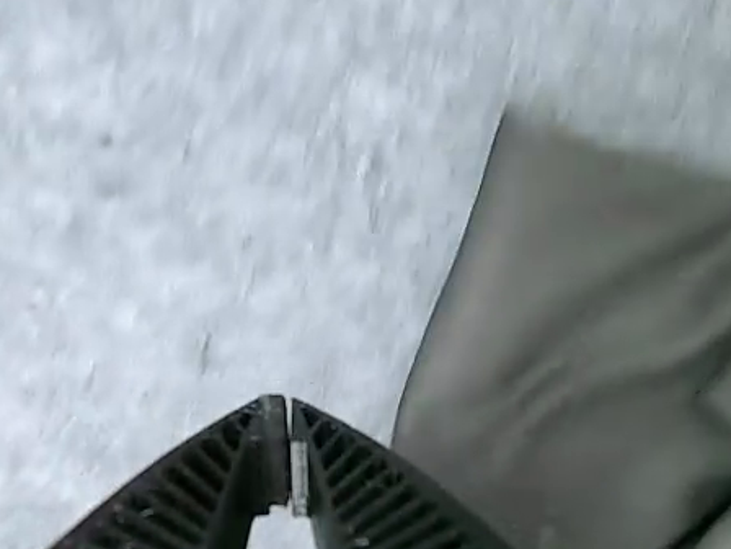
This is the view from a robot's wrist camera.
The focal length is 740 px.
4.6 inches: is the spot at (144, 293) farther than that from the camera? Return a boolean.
true
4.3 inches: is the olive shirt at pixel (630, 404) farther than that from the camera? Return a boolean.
true
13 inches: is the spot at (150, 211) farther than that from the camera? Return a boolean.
false
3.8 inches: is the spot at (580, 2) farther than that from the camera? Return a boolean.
true
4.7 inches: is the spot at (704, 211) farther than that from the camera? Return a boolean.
true
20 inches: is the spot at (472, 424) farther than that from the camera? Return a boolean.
false
